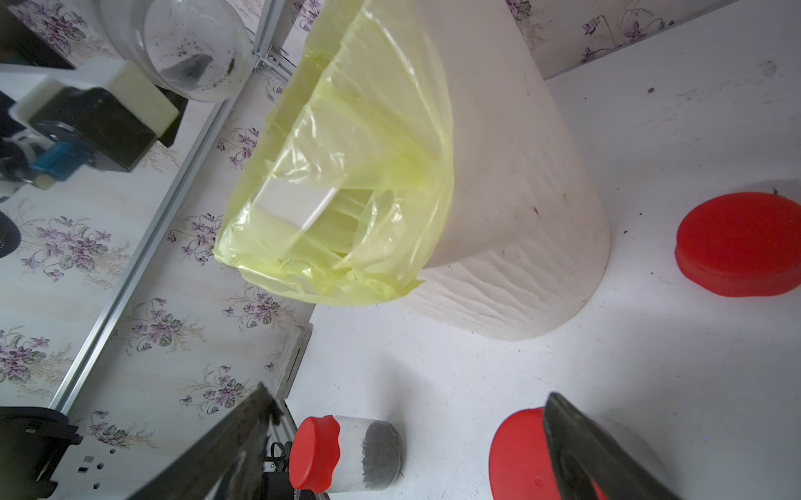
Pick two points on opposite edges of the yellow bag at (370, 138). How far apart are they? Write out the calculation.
True size ≈ 13.1 cm
Endpoints: (298, 298), (421, 27)
Size in the image = √((421 − 298)² + (298 − 27)²) = 298 px
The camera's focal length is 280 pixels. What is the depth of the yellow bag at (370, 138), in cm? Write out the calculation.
Distance = focal length × true size ÷ size in the image = 280 × 13.1 ÷ 298 = 12.3 cm
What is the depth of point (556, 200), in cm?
20.0
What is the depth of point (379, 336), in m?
0.517
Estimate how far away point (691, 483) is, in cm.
19.3
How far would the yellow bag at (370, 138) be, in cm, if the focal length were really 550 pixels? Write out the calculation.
Distance = focal length × true size ÷ size in the image = 550 × 13.1 ÷ 298 = 24.2 cm
